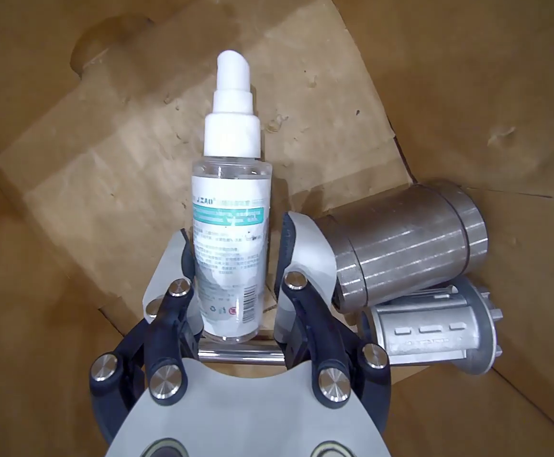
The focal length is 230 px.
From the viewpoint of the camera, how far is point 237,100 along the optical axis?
10.7 centimetres

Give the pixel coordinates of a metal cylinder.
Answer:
(407, 242)

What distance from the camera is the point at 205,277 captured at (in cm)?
11.8

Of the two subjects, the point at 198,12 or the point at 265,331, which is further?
the point at 265,331

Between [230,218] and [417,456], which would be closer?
[230,218]

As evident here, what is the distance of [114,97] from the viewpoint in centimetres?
11.8

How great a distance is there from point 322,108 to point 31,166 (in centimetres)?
17.6

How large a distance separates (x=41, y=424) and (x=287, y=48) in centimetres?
23.3

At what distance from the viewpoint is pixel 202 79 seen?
123 mm

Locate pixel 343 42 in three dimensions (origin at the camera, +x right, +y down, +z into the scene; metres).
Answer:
(0.037, -0.104, 0.126)

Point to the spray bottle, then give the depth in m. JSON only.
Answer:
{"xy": [231, 206], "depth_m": 0.109}

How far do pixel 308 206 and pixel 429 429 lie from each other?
0.167 metres

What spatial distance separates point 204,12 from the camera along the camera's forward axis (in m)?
0.113

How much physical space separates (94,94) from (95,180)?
48 mm

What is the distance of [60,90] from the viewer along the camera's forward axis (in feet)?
0.364

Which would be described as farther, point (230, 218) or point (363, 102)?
point (363, 102)

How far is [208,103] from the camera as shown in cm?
12.6

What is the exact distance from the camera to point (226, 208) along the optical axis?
0.357ft

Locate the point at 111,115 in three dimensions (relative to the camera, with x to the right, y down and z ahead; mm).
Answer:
(-94, -64, 121)
